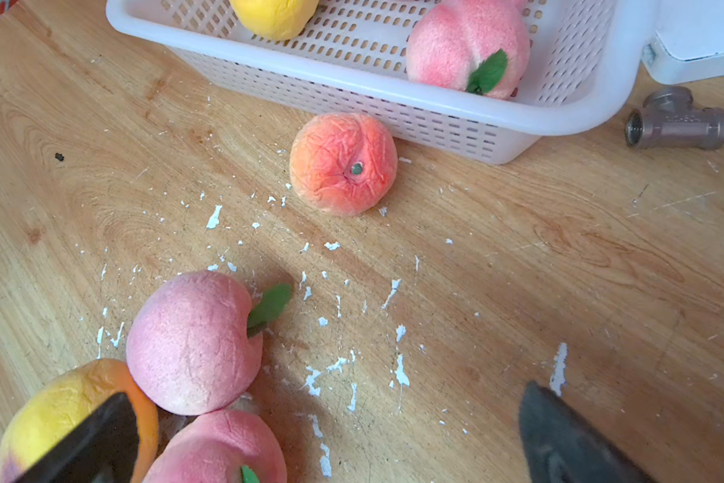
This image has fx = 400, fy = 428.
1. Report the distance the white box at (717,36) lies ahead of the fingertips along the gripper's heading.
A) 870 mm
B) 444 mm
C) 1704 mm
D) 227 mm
D) 227 mm
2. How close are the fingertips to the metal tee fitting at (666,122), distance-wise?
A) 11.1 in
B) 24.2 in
A) 11.1 in
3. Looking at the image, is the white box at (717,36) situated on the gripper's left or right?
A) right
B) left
A) right
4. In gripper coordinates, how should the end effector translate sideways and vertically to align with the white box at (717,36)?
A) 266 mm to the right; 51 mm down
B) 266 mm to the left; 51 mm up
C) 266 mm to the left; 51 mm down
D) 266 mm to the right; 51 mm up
D) 266 mm to the right; 51 mm up
